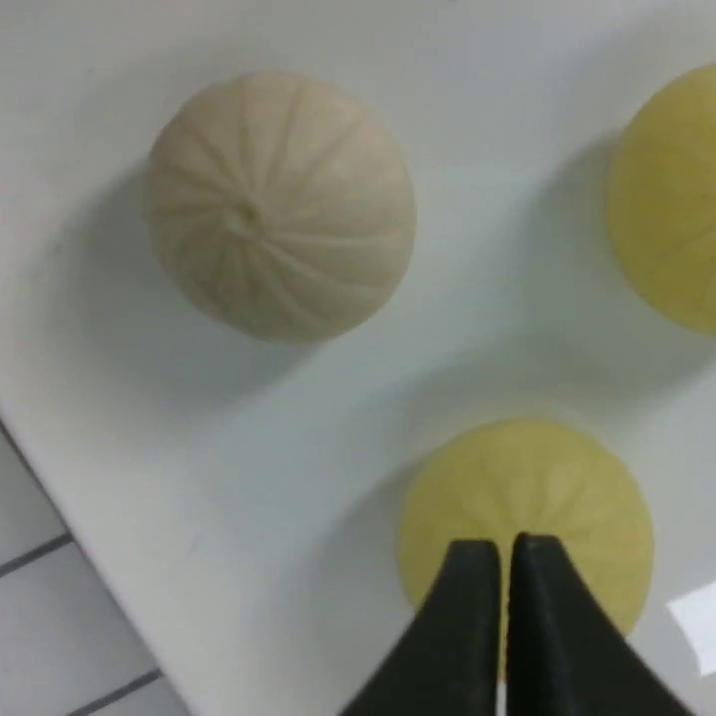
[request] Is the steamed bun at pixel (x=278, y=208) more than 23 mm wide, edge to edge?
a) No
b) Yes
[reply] b)
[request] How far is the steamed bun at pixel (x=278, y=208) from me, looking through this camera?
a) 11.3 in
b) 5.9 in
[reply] b)
